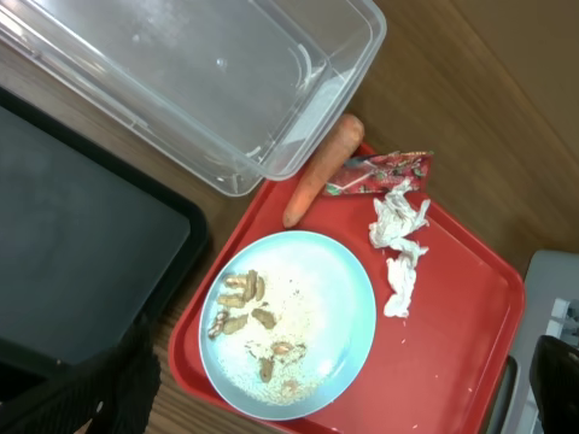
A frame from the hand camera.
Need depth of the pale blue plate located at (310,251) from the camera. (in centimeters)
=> around 40.7 centimeters
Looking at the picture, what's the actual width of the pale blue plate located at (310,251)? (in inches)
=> around 7.2 inches
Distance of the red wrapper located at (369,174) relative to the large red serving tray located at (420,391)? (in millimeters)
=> around 274 millimeters
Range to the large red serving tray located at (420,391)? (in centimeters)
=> around 48.0 centimeters
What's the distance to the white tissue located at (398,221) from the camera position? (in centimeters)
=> around 44.7 centimeters
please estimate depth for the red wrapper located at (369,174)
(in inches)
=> around 17.1 inches
